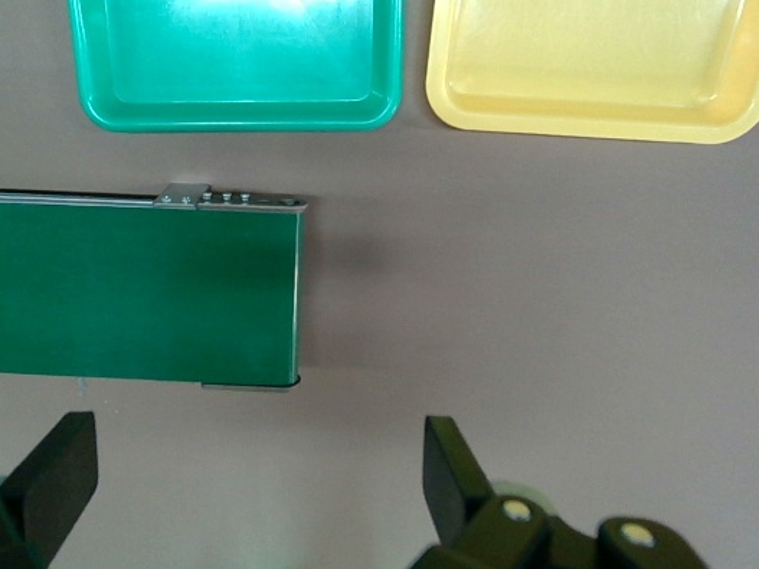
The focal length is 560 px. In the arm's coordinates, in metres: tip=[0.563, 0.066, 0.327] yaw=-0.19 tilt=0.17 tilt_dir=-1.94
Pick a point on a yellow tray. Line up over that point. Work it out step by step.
Yellow tray: pixel (596, 15)
Going straight down, the gripper lands at: (294, 207)
Error right in the image ≈ 0.235 m
Error up in the image ≈ 0.140 m
Image right, in the arm's axes = (cos(yaw), sin(yaw)) = (cos(-0.19), sin(-0.19)) = (0.982, -0.189)
Image up, in the arm's axes = (-sin(yaw), cos(yaw)) = (0.189, 0.982)
Move = error right · image right + error up · image up = 0.235 · (0.982, -0.189) + 0.140 · (0.189, 0.982) = (0.257, 0.093) m
Goal = tip + move = (0.563, 0.066) + (0.257, 0.093) = (0.820, 0.159) m
Distance to move = √(0.257² + 0.093²) = 0.273 m
Lined up already (within 0.02 m)? 0.273 ≥ 0.02, so no
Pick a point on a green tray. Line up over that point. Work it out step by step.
Green tray: pixel (235, 2)
Going straight down, the gripper lands at: (294, 207)
Error right in the image ≈ -0.047 m
Error up in the image ≈ 0.152 m
Image right, in the arm's axes = (cos(yaw), sin(yaw)) = (cos(-0.19), sin(-0.19)) = (0.982, -0.189)
Image up, in the arm's axes = (-sin(yaw), cos(yaw)) = (0.189, 0.982)
Move = error right · image right + error up · image up = -0.047 · (0.982, -0.189) + 0.152 · (0.189, 0.982) = (-0.017, 0.158) m
Goal = tip + move = (0.563, 0.066) + (-0.017, 0.158) = (0.546, 0.224) m
Distance to move = √((-0.017)² + 0.158²) = 0.159 m
Lined up already (within 0.02 m)? 0.159 ≥ 0.02, so no
